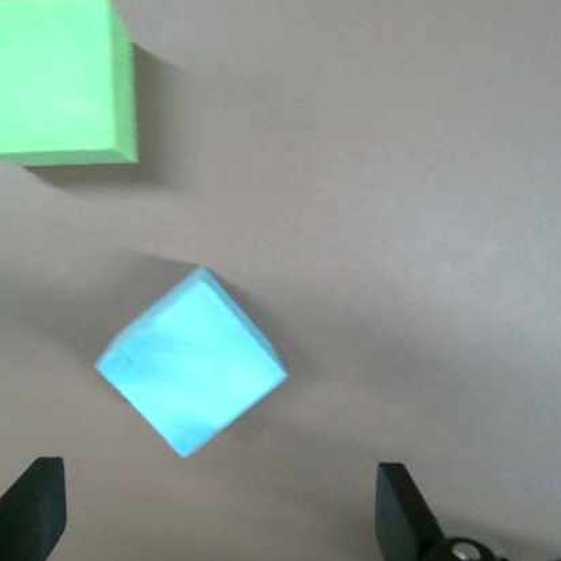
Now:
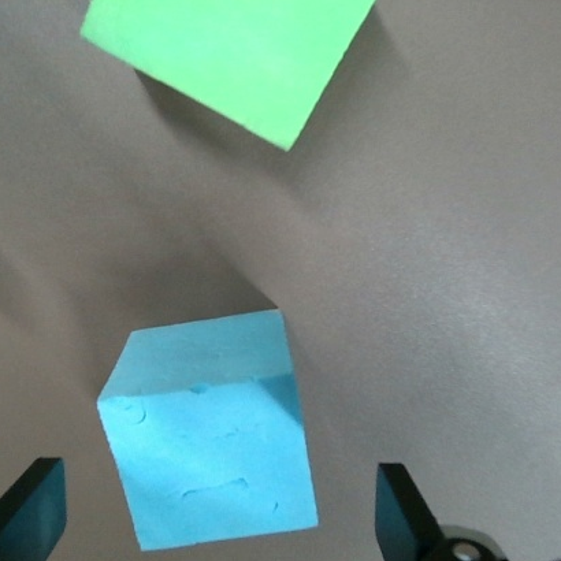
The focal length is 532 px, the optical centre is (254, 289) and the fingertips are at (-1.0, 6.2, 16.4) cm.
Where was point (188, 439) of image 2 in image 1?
[167, 360]
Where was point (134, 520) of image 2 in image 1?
[166, 437]
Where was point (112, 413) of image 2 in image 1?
[111, 369]
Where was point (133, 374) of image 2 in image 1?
[114, 341]
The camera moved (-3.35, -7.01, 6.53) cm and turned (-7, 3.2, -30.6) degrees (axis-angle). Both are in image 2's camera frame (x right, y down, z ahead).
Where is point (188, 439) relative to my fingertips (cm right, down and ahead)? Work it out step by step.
In image 1: (167, 360)
Lens distortion: small
With the camera's turn undone = (167, 360) rotated by (7, -3.2, 30.6) degrees = (131, 236)
Shift in y = 236 - 439 = -203 px
Pixels from centre = 236 - 289 = -53 px
Depth = (focal length × move down - pixels from centre × move ahead) / shift = (532 × (-7.01) - (-53) × 6.53) / (-203) = (-3729.32 - (-346.09)) / (-203) = -3383.23 / (-203) = 16.7 cm
Right of the camera = (x - centre x) × depth / focal length = (188 - 254) × 16.7 / 532 = -2.1 cm
Down from the camera = (y - centre y) × depth / focal length = (439 - 289) × 16.7 / 532 = 4.7 cm
Offset = (right, down, depth) - fingertips = (-2.1, 4.7, 16.7) - (-1.0, 6.2, 16.4) = (-1.1, -1.5, 0.3) cm
Is that point where the fingertips would close? maybe
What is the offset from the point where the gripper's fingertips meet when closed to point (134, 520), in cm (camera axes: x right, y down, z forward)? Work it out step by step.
In image 1: (166, 437)
Lens distortion: small
With the camera's turn undone = (166, 437) rotated by (7, -3.2, 30.6) degrees = (92, 301)
Shift in y = 301 - 520 = -219 px
Pixels from centre = 301 - 289 = 12 px
Depth = (focal length × move down - pixels from centre × move ahead) / shift = (532 × (-7.01) - 12 × 6.53) / (-219) = (-3729.32 - 78.36) / (-219) = -3807.68 / (-219) = 17.4 cm
Right of the camera = (x - centre x) × depth / focal length = (134 - 254) × 17.4 / 532 = -3.9 cm
Down from the camera = (y - centre y) × depth / focal length = (520 - 289) × 17.4 / 532 = 7.6 cm
Offset = (right, down, depth) - fingertips = (-3.9, 7.6, 17.4) - (-1.0, 6.2, 16.4) = (-2.9, 1.4, 1.0) cm
Is that point where the fingertips would close? maybe
